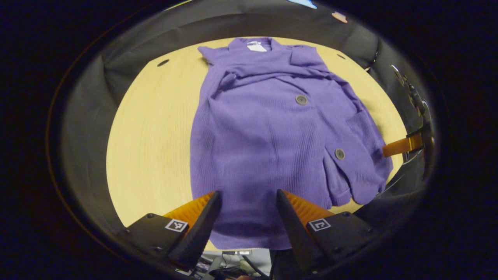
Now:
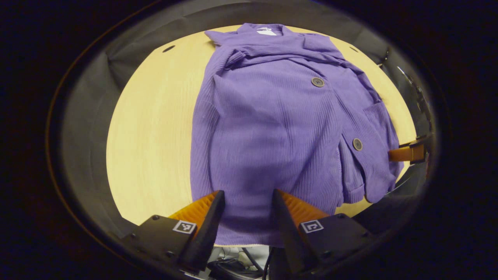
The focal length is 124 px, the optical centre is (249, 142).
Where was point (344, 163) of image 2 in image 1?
[328, 172]
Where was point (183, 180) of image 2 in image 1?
[185, 193]
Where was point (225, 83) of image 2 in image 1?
[219, 106]
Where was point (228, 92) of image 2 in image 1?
[222, 114]
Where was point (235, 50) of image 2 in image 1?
[226, 72]
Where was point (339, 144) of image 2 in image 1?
[323, 156]
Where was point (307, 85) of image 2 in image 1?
[292, 104]
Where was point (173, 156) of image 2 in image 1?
[174, 172]
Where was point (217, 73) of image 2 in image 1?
[211, 96]
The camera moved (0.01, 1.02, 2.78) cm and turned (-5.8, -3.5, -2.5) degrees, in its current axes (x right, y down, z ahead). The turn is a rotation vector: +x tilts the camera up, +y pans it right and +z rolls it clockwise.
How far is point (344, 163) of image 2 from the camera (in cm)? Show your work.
Match in image 1: (328, 172)
Lens distortion: too large to triangulate
Depth ≈ 14.5 cm
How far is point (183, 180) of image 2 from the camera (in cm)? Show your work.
Match in image 1: (185, 193)
Lens distortion: too large to triangulate
Depth ≈ 17.4 cm
